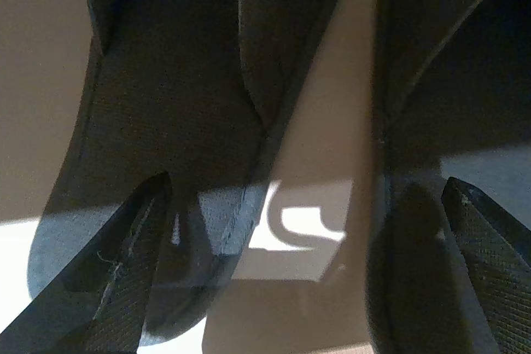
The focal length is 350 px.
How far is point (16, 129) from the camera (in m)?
0.149
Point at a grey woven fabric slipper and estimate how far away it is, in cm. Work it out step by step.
Position in the image: (197, 73)
Edges: (79, 114), (267, 182)
Size in the image = sqrt((267 - 79)^2 + (182 - 114)^2) = 200 px
Real size ≈ 8.6 cm
Distance from the camera = focal length * real size / size in the image = 350 * 8.6 / 200 = 15.1 cm
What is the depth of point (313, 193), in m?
0.149
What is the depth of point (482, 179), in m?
0.147
